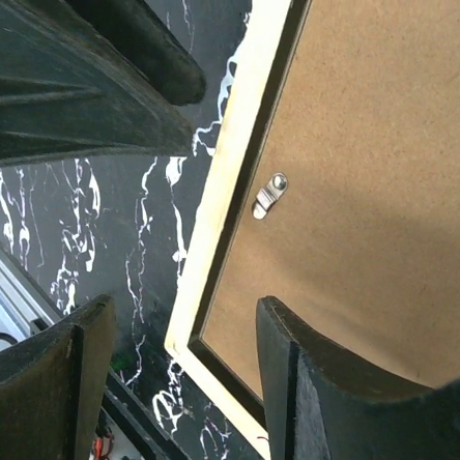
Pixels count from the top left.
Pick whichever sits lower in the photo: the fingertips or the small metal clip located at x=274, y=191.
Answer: In the photo, the fingertips appear lower than the small metal clip located at x=274, y=191.
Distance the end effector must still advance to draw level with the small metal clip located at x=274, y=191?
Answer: 48 millimetres in the pointing direction.
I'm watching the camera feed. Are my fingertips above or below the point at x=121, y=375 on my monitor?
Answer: The fingertips appear above the point at x=121, y=375 in the photo.
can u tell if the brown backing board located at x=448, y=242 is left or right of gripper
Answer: For the brown backing board located at x=448, y=242, it's right.
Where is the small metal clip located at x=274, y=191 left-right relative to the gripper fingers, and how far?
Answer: 35 millimetres right, approximately.
